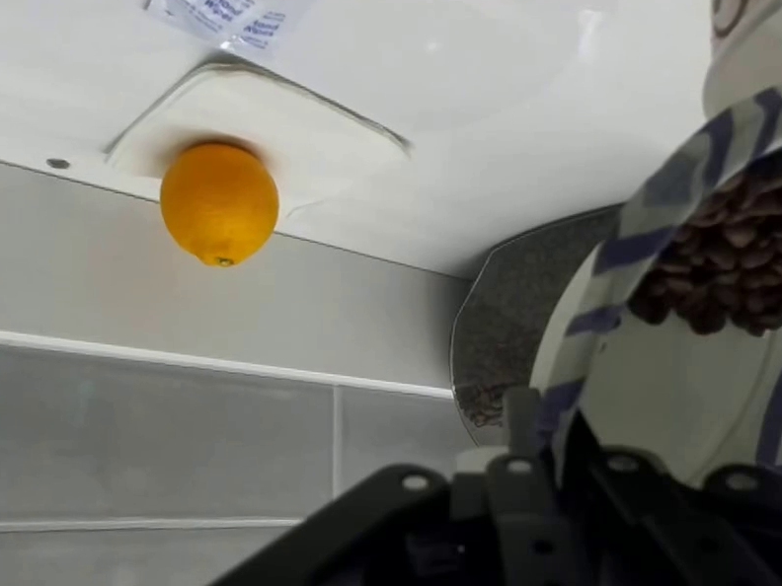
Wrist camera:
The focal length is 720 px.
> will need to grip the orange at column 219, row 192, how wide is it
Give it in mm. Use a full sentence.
The true width of the orange at column 219, row 192 is 62 millimeters.
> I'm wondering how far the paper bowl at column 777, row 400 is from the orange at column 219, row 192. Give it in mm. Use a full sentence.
As the crow flies, the orange at column 219, row 192 to the paper bowl at column 777, row 400 is 288 millimeters.
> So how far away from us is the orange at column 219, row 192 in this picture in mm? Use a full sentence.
The z-distance from the camera to the orange at column 219, row 192 is 379 millimeters.
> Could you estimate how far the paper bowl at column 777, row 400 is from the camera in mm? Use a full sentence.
Relative to the camera, the paper bowl at column 777, row 400 sits at a depth of 189 millimeters.
